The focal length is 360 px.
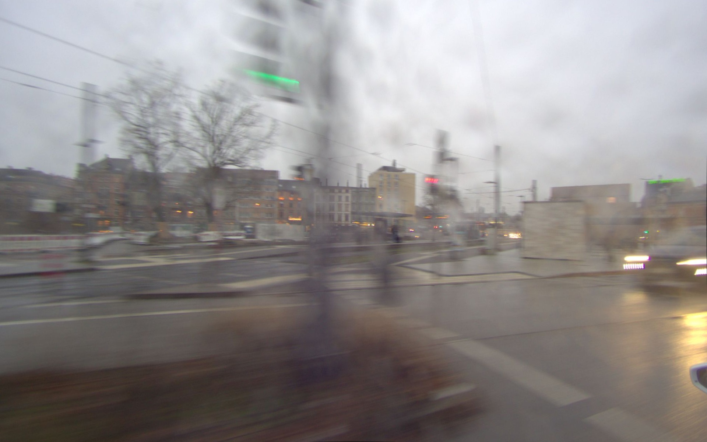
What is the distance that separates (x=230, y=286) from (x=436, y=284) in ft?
20.0

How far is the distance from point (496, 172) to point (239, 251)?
58.1 feet

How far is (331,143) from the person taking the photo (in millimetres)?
2951

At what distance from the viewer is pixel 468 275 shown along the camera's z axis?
1178cm

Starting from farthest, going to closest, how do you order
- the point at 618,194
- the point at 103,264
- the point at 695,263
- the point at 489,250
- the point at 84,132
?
the point at 618,194 → the point at 489,250 → the point at 84,132 → the point at 103,264 → the point at 695,263

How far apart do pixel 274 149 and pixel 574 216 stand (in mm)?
14922

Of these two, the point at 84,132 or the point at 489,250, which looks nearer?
the point at 84,132

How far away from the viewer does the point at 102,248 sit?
24.7 m

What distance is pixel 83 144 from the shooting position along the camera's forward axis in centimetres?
1513

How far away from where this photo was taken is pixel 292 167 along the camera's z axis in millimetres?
11611

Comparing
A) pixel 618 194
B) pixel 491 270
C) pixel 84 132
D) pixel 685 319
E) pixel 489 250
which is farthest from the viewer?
pixel 618 194

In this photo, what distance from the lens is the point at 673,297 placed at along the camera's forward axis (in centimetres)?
955

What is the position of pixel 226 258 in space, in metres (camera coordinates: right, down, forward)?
(-6.28, 1.59, 17.55)

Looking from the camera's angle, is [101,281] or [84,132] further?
[84,132]

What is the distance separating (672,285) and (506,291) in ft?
16.4

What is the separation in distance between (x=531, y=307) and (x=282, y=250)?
13.6 meters

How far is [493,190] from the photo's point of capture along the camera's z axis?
25366 millimetres

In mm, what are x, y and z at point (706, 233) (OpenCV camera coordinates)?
(8648, 227, 8941)

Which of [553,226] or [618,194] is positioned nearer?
[553,226]

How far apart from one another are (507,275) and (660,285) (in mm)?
3860

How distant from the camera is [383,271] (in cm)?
380

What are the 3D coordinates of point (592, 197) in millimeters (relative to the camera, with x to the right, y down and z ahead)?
(32058, -3389, 49167)

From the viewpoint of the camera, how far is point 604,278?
57.2ft
